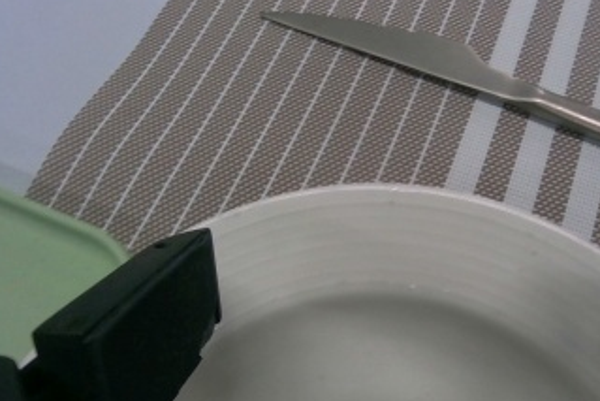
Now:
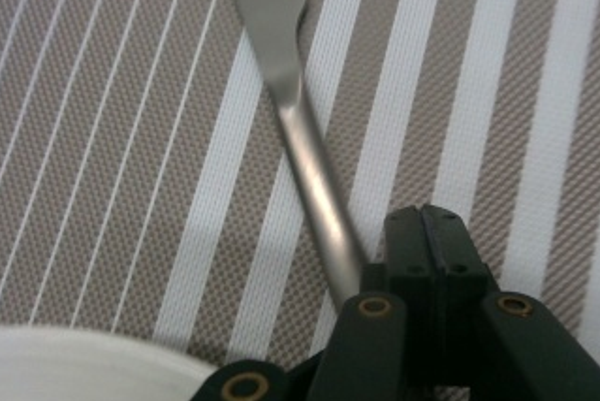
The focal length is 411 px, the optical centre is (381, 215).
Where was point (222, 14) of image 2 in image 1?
[478, 37]
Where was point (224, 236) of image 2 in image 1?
[480, 180]
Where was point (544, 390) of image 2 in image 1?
on the gripper
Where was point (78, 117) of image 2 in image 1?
[366, 87]
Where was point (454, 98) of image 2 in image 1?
out of view
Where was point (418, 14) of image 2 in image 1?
out of view
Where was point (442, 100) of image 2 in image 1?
out of view
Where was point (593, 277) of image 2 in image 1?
out of view
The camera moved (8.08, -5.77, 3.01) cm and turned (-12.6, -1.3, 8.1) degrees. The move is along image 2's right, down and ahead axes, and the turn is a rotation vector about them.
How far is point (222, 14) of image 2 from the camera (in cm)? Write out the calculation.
In image 1: (478, 37)
Lens distortion: small
Without the rotation = (478, 37) rotated by (12.6, 1.3, -8.1) degrees = (465, -100)
Disparity in x = 465 - 222 = 243 px
Pixels from centre = 465 - 381 = 84 px
Depth = (focal length * move right - pixels from centre * move ahead) / disparity = (411 * 8.08 - 84 * 3.01) / 243 = (3320.88 - 252.84) / 243 = 3068.04 / 243 = 12.6 cm
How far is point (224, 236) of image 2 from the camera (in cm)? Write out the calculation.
In image 1: (480, 180)
Lens distortion: small
Without the rotation = (480, 180) rotated by (12.6, 1.3, -8.1) degrees = (482, 70)
Disparity in x = 482 - 224 = 258 px
Pixels from centre = 482 - 381 = 101 px
Depth = (focal length * move right - pixels from centre * move ahead) / disparity = (411 * 8.08 - 101 * 3.01) / 258 = (3320.88 - 304.01) / 258 = 3016.87 / 258 = 11.7 cm
